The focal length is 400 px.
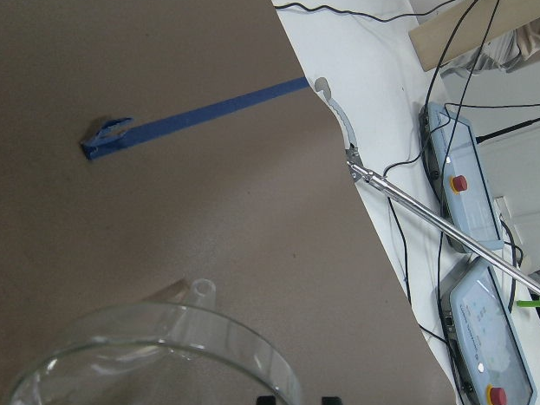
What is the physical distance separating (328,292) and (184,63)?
7.92 inches

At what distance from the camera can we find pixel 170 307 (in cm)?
17.3

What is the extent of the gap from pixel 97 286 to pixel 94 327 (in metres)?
0.032

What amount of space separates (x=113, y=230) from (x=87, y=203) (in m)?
0.019

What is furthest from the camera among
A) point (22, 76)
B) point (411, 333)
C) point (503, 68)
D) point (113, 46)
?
point (503, 68)

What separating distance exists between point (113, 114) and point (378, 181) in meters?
0.418

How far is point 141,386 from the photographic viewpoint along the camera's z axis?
20.6 cm

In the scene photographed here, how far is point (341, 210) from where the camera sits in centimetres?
35.6

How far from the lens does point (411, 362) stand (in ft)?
1.230

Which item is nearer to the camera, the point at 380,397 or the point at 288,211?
the point at 288,211

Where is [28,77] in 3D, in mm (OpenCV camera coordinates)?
(-122, -63, 203)

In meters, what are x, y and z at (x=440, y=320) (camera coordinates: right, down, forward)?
(0.277, 0.191, 0.650)

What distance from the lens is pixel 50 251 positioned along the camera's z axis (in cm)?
19.1

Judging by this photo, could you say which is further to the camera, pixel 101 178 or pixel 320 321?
pixel 320 321

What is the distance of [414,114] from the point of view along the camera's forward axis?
2.545ft

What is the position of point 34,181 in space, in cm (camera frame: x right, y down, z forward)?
(-11.3, -1.0, 19.3)

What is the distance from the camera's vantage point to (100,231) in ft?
0.688

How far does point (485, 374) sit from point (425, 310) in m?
0.155

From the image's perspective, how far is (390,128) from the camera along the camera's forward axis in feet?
2.264

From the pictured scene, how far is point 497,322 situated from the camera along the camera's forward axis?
28.89 inches

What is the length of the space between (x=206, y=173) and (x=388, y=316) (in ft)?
0.719

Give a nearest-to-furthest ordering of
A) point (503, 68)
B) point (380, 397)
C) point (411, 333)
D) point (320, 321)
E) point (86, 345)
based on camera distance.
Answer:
point (86, 345), point (320, 321), point (380, 397), point (411, 333), point (503, 68)

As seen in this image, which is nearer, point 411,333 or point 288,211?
point 288,211
